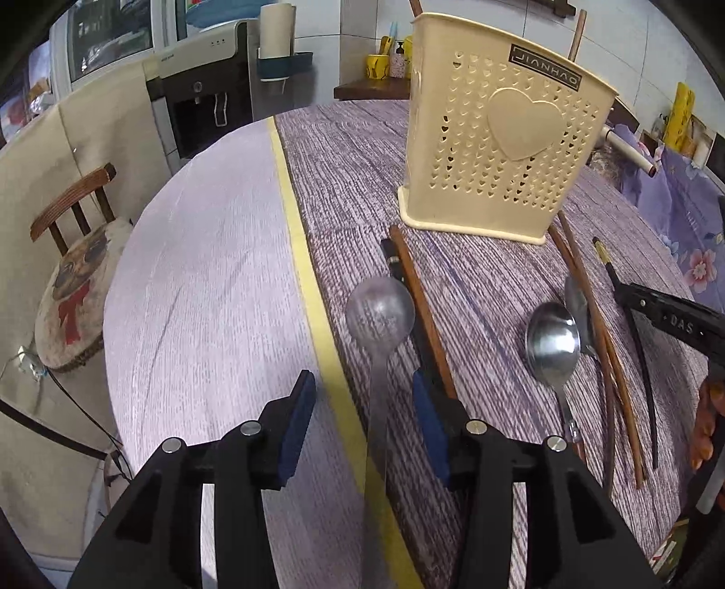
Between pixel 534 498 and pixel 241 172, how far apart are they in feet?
1.071

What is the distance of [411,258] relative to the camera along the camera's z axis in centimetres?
18.1

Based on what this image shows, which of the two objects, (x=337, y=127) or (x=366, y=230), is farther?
(x=337, y=127)

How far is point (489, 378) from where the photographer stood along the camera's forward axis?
5.19 inches

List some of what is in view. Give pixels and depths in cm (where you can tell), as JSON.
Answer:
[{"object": "steel spoon", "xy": [379, 317], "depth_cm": 13.8}, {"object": "cushioned chair", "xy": [73, 290]}, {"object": "cream perforated utensil holder", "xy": [503, 150], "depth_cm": 14.1}, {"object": "brown chopstick", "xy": [417, 295], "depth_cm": 16.0}]

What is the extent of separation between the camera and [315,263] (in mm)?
175

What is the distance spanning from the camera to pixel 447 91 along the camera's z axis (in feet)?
0.380

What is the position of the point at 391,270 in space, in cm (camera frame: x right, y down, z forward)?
(1.8, -2.1, 17.2)

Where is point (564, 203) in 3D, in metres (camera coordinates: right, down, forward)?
(0.247, -0.123, 0.258)

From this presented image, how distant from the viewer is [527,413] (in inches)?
4.69

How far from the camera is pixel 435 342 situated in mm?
143

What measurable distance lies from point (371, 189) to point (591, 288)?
0.674 feet

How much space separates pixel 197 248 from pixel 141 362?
0.095 m

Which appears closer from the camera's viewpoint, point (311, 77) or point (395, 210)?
point (395, 210)

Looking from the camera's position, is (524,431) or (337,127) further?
(337,127)

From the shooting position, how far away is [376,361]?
13.6 cm

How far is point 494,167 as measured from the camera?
0.153 meters

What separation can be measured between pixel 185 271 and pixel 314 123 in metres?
0.321
